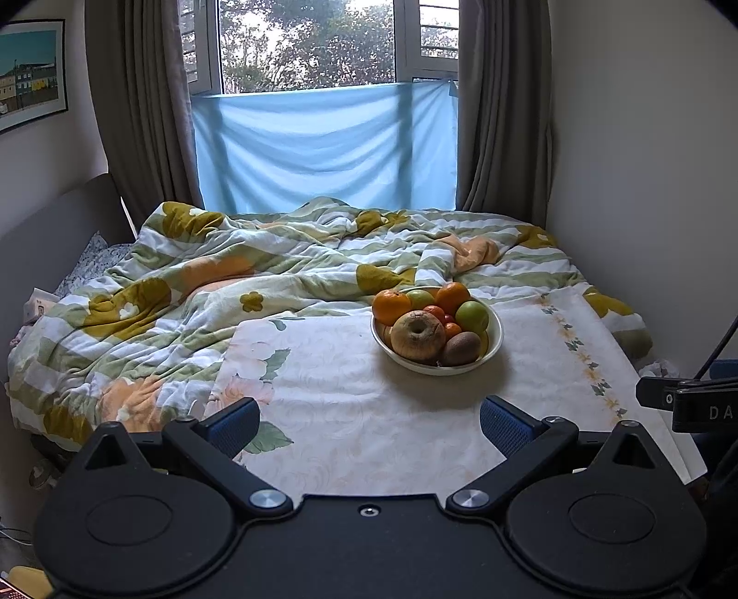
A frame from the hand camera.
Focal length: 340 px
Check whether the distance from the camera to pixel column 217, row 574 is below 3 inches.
Yes
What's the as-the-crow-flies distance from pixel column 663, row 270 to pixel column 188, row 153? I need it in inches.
They're about 74.1 inches apart.
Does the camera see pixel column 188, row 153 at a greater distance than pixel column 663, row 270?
Yes
